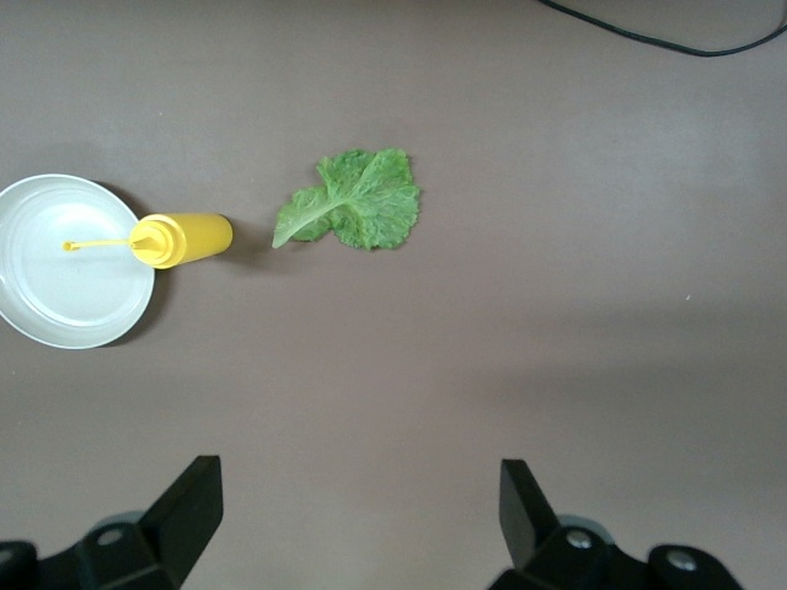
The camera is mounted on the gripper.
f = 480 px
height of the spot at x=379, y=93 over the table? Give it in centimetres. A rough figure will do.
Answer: Roughly 0 centimeters
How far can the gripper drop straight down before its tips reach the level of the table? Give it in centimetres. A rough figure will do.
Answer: Roughly 40 centimeters
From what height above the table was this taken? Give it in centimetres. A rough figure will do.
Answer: Roughly 56 centimeters
